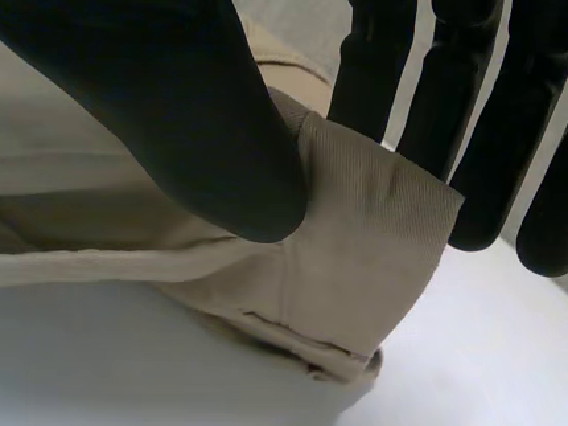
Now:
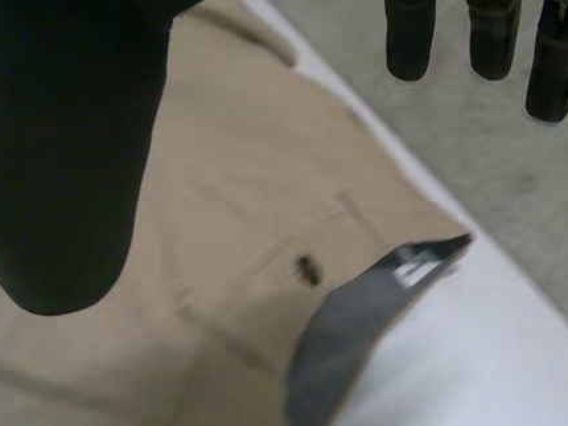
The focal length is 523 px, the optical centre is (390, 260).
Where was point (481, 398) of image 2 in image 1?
out of view
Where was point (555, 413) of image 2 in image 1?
out of view
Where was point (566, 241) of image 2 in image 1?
out of view
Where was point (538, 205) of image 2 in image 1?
out of view
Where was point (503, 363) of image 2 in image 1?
out of view
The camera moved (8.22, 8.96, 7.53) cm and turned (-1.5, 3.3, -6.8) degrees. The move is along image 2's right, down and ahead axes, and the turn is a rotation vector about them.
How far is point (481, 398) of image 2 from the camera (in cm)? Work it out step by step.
Match in image 1: out of view, so can't triangulate
Depth by eye ≈ 35.8 cm
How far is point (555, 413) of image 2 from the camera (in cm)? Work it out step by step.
Match in image 1: out of view, so can't triangulate
Depth by eye ≈ 40.9 cm
